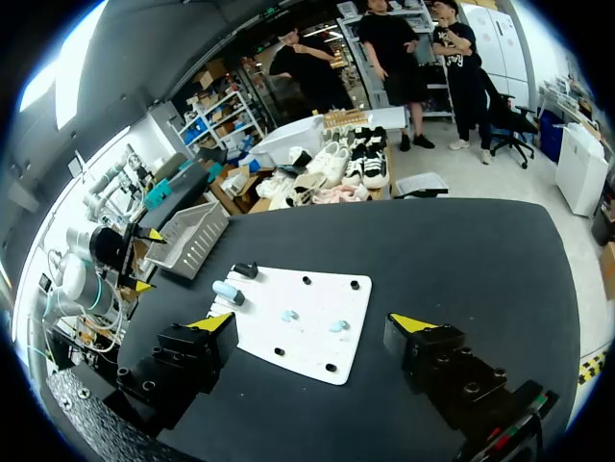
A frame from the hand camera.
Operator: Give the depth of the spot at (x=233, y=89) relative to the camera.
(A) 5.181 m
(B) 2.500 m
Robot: B
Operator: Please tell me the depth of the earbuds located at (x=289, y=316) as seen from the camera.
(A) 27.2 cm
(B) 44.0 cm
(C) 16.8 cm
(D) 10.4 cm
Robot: A
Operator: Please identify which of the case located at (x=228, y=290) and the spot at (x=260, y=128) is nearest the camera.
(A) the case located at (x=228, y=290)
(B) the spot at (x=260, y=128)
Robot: A
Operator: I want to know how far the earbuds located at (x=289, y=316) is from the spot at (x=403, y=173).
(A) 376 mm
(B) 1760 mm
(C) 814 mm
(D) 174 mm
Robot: B
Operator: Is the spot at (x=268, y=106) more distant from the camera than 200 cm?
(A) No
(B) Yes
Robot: B
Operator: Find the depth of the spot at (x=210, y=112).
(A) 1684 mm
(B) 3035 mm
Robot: B
